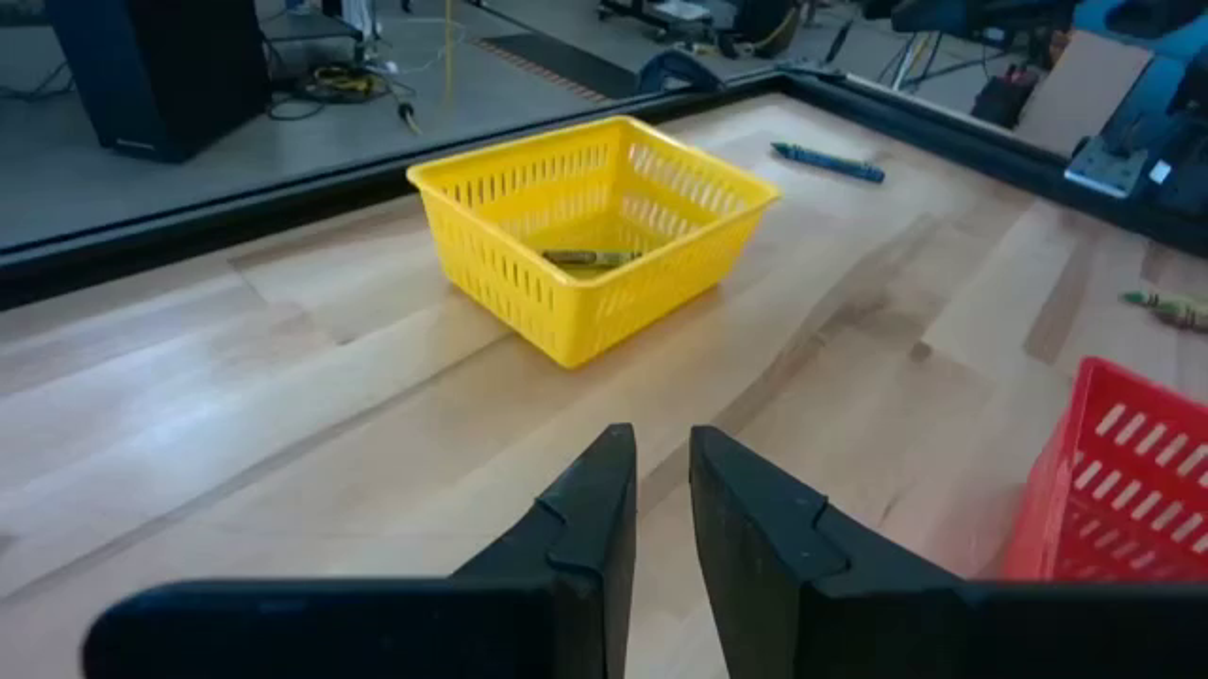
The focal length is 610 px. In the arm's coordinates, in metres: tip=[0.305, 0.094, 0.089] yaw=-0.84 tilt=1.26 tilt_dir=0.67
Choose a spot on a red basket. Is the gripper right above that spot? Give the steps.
Red basket: at (1114, 512)
Going straight down, the gripper lands: below the image
Gap right in the image: about 0.212 m
Gap up in the image: about 0.078 m
Image right, in the arm's axes = (cos(yaw), sin(yaw)) = (cos(-0.84), sin(-0.84)) = (0.667, -0.745)
Image up, in the arm's axes = (-sin(yaw), cos(yaw)) = (0.745, 0.667)
Move = gap right * image right + gap up * image up = 0.212 * (0.667, -0.745) + 0.078 * (0.745, 0.667) = (0.200, -0.106) m
New position = tip + move = (0.305, 0.094) + (0.200, -0.106) = (0.505, -0.012) m
Length of the move = sqrt(0.200^2 + (-0.106)^2) = 0.226 m
Lined up (within 0.02 m)? 0.226 >= 0.02, so no
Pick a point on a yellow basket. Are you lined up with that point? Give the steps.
Yellow basket: at (597, 185)
Going straight down, the gripper lands: below the image
Gap right in the image: about -0.006 m
Gap up in the image: about 0.270 m
Image right, in the arm's axes = (cos(yaw), sin(yaw)) = (cos(-0.84), sin(-0.84)) = (0.667, -0.745)
Image up, in the arm's axes = (-sin(yaw), cos(yaw)) = (0.745, 0.667)
Move = gap right * image right + gap up * image up = -0.006 * (0.667, -0.745) + 0.270 * (0.745, 0.667) = (0.197, 0.185) m
New position = tip + move = (0.305, 0.094) + (0.197, 0.185) = (0.502, 0.279) m
Length of the move = sqrt(0.197^2 + 0.185^2) = 0.270 m
Lined up (within 0.02 m)? 0.270 >= 0.02, so no
